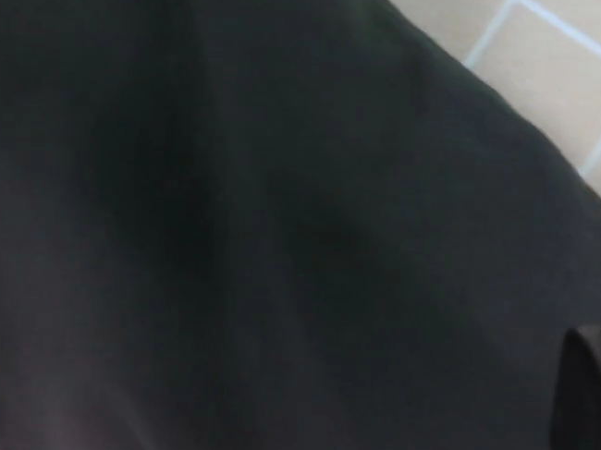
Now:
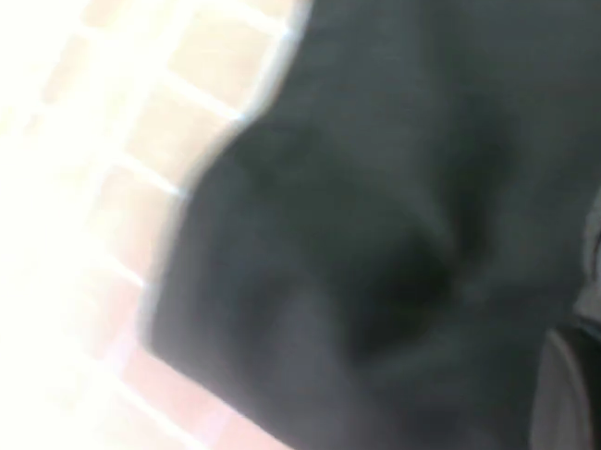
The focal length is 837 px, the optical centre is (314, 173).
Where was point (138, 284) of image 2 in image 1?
out of view
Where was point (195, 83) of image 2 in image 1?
out of view
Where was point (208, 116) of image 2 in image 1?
out of view
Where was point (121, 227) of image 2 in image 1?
out of view
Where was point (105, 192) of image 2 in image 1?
out of view
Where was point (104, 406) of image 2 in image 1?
out of view
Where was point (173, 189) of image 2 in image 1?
out of view
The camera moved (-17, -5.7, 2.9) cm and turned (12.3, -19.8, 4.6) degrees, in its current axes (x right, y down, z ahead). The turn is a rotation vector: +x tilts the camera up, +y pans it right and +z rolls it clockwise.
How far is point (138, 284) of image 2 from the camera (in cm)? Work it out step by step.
Match in image 1: out of view, so can't triangulate
Estimated depth ≈ 34.4 cm
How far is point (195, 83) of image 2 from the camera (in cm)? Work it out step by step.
Match in image 1: out of view, so can't triangulate
Estimated depth ≈ 35.3 cm
